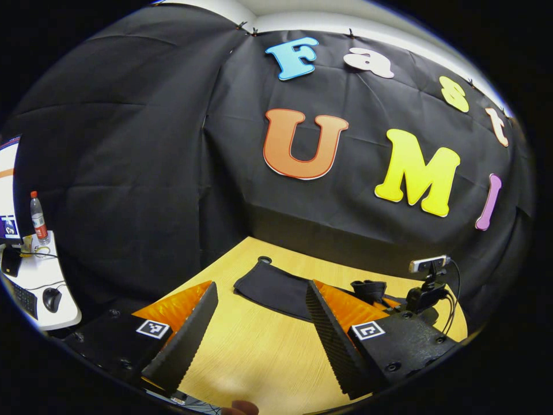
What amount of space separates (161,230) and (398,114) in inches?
43.43

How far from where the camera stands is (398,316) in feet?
0.22

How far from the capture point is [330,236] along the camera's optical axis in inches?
26.74

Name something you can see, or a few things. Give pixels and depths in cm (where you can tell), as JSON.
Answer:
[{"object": "jeans", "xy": [275, 291], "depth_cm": 47.7}, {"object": "bottle", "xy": [37, 216]}, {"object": "white side desk", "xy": [61, 314]}, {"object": "monitor", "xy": [3, 187]}]

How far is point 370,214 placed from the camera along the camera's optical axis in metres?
0.61

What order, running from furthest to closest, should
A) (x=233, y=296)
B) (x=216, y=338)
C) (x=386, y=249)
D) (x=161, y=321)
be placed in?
(x=386, y=249), (x=233, y=296), (x=216, y=338), (x=161, y=321)

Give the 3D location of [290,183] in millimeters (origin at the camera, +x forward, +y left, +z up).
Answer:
(697, -54, 104)

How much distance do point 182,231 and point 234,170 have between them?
1.295 feet

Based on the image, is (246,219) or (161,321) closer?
(161,321)

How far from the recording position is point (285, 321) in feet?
1.25

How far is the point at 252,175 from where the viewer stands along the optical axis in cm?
74.3

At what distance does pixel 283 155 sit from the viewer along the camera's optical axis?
0.69 m

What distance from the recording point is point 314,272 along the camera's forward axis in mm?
638

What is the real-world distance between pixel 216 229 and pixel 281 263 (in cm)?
38.6

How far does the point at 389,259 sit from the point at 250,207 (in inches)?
25.03

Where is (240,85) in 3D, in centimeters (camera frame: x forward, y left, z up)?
(67.3, 15.9, 65.3)

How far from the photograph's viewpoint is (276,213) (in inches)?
28.86
